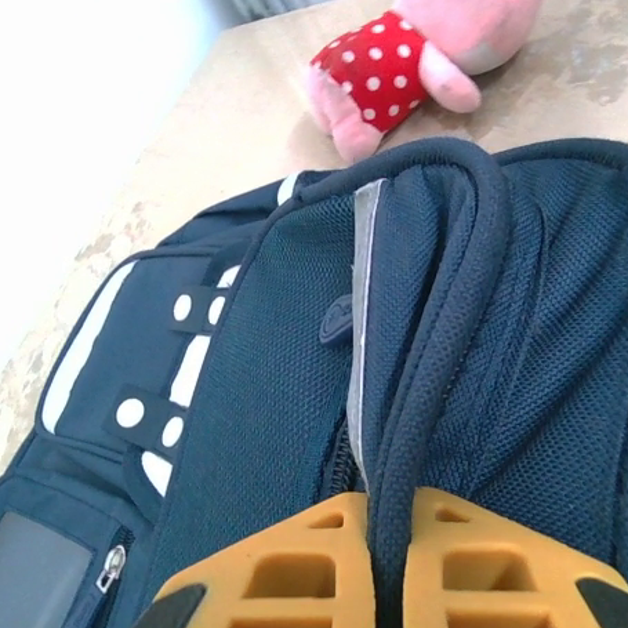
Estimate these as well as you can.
From the viewpoint of this photo, the pink plush toy is 369 mm away.
To fit around the red polka-dot dress, the fingers should spread 63 mm.
In camera coordinates, the red polka-dot dress has a depth of 367 mm.
